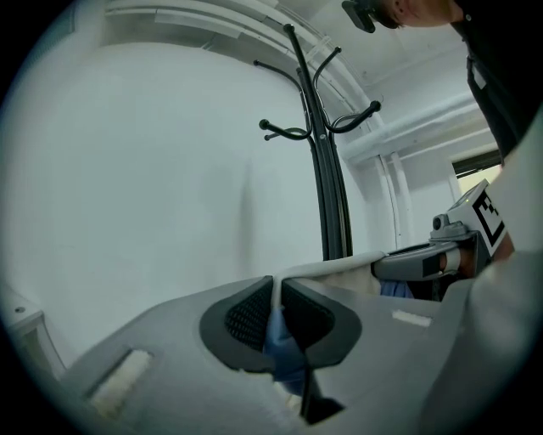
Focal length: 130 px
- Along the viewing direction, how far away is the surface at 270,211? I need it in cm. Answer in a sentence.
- Its depth is about 64.5 centimetres.
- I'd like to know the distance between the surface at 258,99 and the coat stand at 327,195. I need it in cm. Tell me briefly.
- Straight line: 96.1 centimetres.
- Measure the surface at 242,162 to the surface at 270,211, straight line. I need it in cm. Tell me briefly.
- Roughly 27.9 centimetres in a straight line.
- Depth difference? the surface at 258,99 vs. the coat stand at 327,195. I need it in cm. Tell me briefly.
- Around 51.5 centimetres, I think.
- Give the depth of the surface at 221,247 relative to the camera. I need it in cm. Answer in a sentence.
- The depth is 49.1 centimetres.
